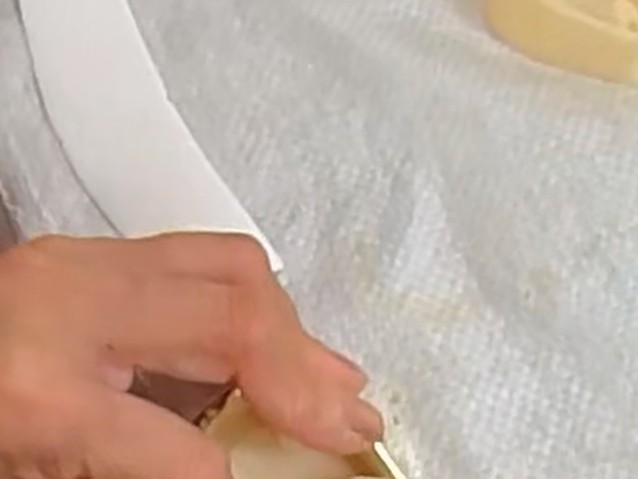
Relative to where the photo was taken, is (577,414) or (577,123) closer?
(577,414)

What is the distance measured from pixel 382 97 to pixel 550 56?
5.4cm

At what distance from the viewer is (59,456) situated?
0.617 ft

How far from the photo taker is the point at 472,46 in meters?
0.32

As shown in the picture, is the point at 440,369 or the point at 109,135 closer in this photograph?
the point at 440,369

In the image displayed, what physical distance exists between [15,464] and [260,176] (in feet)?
0.42

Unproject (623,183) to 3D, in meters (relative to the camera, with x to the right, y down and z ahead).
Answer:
(0.085, -0.015, 0.281)

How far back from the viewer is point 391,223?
0.28 m

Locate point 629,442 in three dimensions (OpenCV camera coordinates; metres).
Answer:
(0.081, 0.053, 0.257)

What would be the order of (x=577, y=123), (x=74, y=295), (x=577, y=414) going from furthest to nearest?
1. (x=577, y=123)
2. (x=577, y=414)
3. (x=74, y=295)

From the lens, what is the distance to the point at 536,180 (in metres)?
0.28

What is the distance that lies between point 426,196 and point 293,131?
4.4 cm

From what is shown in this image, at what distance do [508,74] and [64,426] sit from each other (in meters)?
0.18

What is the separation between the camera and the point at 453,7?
32.3 centimetres

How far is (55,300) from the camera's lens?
0.20 metres

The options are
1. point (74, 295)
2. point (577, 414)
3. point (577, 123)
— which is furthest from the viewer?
point (577, 123)

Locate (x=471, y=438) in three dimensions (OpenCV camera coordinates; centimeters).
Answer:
(3.9, 5.1, 25.4)

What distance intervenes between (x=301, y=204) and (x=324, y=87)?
0.04 m

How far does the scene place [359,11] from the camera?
31.6cm

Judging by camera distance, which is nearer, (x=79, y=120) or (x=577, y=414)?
(x=577, y=414)

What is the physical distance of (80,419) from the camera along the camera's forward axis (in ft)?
0.61

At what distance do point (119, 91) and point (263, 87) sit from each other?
1.66 inches

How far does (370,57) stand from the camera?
308mm
